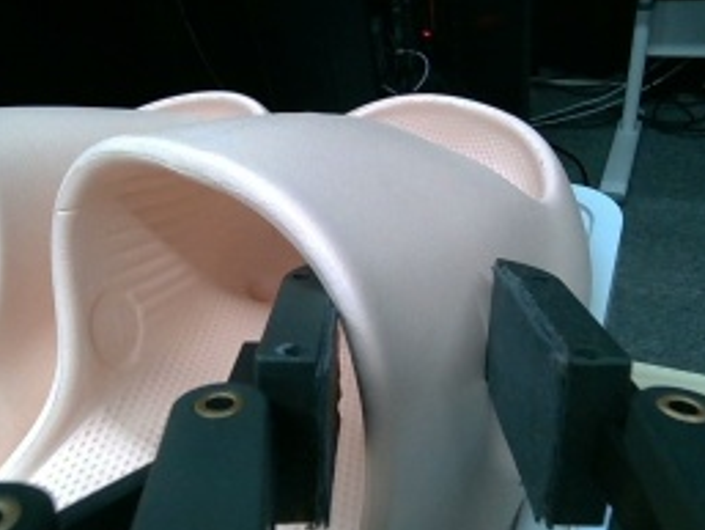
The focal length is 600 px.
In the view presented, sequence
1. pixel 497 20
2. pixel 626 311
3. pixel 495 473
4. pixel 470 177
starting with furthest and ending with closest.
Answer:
1. pixel 497 20
2. pixel 626 311
3. pixel 470 177
4. pixel 495 473

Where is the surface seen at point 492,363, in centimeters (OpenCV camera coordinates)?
(2.4, 1.7, 10.4)

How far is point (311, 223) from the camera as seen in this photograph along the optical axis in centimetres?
9.0

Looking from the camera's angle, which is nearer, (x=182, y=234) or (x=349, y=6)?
(x=182, y=234)

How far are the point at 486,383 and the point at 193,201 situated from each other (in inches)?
4.03

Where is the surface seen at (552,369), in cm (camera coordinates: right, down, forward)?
(2.5, 1.3, 7.4)

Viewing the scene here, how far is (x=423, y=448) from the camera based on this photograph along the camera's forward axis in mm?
92

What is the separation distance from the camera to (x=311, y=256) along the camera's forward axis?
89 millimetres

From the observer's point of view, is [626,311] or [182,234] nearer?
[182,234]

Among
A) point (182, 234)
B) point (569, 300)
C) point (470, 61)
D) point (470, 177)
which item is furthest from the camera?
point (470, 61)

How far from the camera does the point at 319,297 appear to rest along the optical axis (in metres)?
0.091

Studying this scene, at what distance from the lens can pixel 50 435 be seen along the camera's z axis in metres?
0.156

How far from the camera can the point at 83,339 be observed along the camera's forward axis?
0.162 m

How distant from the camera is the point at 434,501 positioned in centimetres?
9.5

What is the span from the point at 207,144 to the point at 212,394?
5.3 cm

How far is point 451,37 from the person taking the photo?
1591 mm

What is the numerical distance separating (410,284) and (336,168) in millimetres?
28

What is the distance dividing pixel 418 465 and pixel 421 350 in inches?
0.69

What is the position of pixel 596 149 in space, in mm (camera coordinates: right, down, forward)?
(735, -347, 1786)

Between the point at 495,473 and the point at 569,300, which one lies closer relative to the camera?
the point at 569,300

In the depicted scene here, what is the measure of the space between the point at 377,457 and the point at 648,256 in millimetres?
1496

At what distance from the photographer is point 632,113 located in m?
1.729

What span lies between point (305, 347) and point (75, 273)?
10.3 cm
